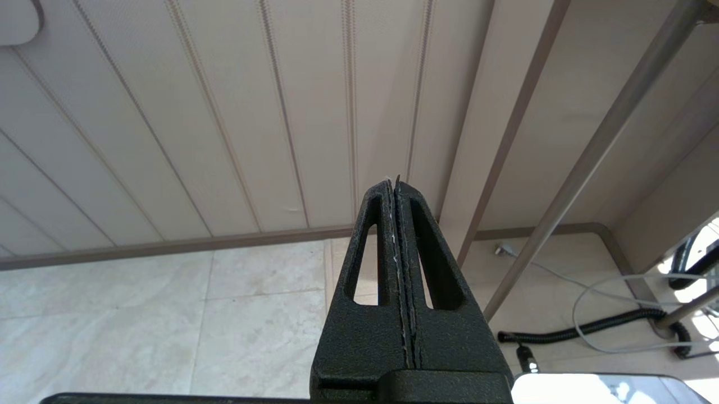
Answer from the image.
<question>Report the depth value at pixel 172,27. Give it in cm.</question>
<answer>About 55.1 centimeters.</answer>
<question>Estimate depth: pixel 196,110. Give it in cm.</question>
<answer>About 66.5 centimeters.</answer>
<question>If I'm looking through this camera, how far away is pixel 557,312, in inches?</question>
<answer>About 34.7 inches.</answer>
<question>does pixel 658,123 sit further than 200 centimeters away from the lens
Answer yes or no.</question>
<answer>No.</answer>
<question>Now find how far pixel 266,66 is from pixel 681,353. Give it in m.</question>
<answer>About 1.060 meters.</answer>
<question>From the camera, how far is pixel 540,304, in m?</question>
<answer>About 0.895 meters.</answer>
